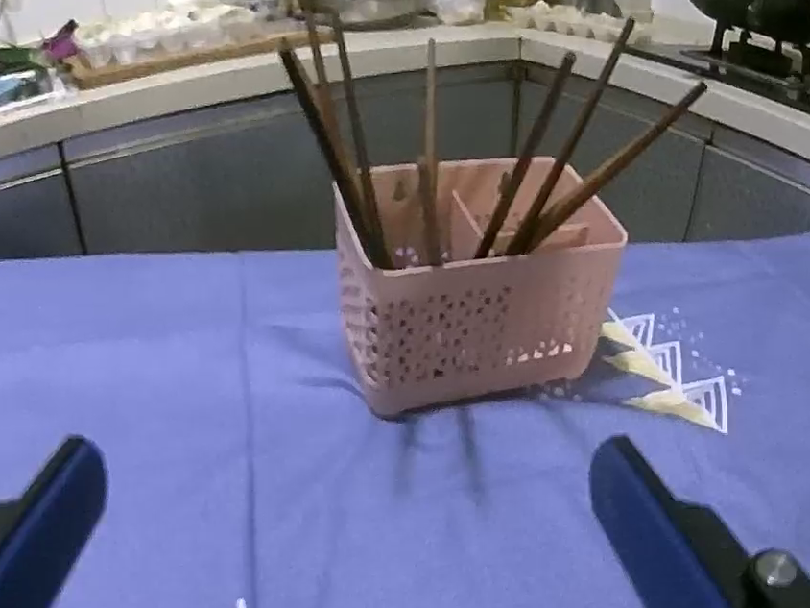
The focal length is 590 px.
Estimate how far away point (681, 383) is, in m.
0.361
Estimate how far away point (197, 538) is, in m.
0.274
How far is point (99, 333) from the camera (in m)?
0.419
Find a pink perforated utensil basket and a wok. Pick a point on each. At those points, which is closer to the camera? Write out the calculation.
Pink perforated utensil basket: at (467, 327), depth ≈ 32.1 cm
Wok: at (798, 19), depth ≈ 63.6 cm
Depths: 32.1 < 63.6
Closer: pink perforated utensil basket
